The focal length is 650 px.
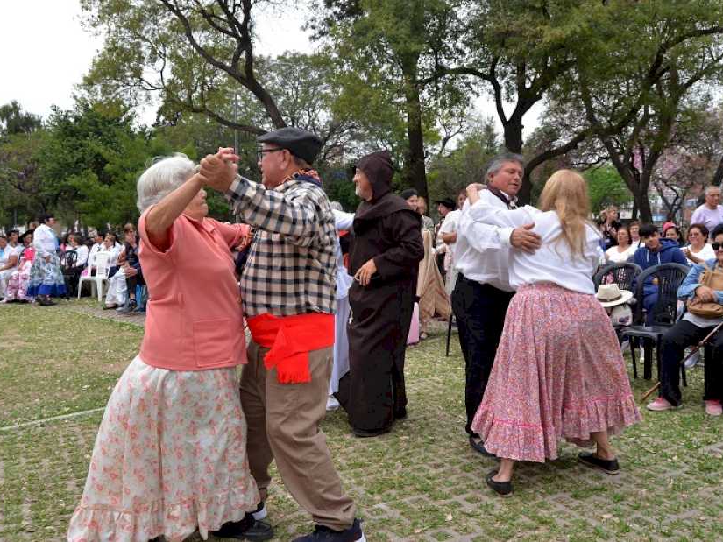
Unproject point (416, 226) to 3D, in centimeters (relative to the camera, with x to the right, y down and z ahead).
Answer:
(41, -33, 485)

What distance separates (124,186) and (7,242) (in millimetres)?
16851

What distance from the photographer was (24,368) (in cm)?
749

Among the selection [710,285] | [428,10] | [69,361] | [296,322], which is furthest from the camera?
[428,10]

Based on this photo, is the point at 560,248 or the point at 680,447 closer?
the point at 560,248

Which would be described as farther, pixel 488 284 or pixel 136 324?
pixel 136 324

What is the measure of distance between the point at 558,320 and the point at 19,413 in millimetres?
4605

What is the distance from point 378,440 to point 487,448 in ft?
3.70

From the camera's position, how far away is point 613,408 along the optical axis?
3942 millimetres

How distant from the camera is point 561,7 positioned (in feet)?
55.0

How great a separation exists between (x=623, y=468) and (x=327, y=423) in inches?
86.5

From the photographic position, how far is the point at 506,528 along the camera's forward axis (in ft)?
11.0

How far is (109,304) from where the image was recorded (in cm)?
1366

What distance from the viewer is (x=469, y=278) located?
4.46 m

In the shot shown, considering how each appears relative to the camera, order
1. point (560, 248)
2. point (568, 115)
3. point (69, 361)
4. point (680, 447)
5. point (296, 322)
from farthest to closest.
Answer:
point (568, 115) > point (69, 361) > point (680, 447) > point (560, 248) > point (296, 322)

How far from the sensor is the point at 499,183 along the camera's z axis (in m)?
4.22

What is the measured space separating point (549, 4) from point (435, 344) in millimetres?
11826

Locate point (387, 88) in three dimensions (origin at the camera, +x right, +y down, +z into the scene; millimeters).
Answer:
(731, -5087, 18284)

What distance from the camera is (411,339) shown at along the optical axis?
28.5 feet

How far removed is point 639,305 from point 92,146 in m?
33.2

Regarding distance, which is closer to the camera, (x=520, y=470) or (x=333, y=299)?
(x=333, y=299)

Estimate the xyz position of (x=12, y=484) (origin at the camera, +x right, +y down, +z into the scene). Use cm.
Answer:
(-213, 131, 394)

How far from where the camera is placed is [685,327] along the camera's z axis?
5724 mm
